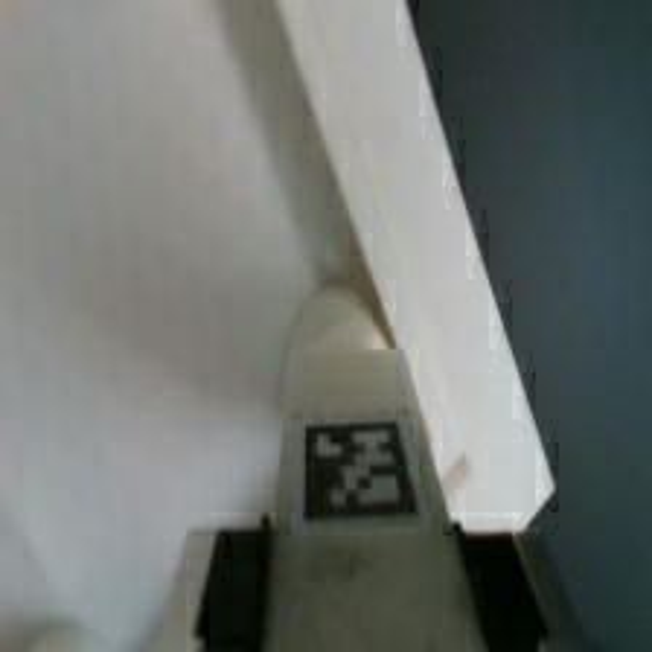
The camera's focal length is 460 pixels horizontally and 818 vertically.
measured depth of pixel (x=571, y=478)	6.8 inches
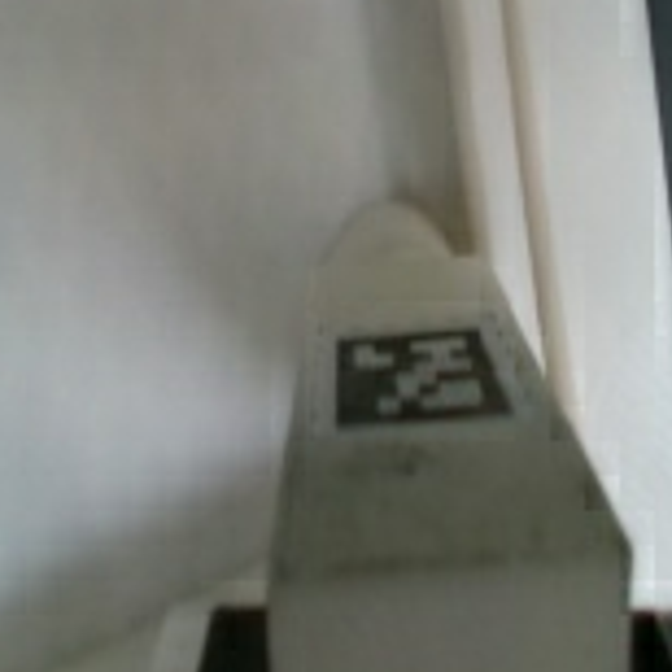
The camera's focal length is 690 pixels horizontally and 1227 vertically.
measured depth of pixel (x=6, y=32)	5.5 inches
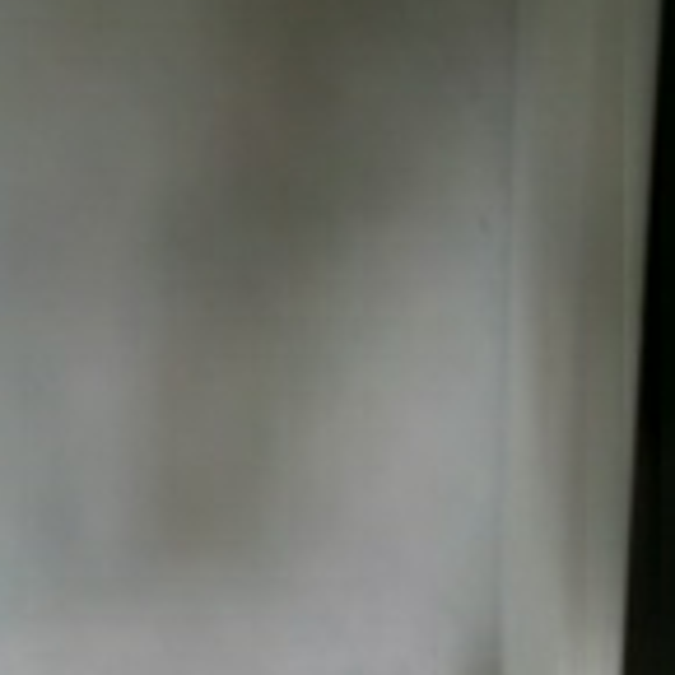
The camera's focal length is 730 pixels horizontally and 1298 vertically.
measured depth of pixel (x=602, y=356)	3.5 inches
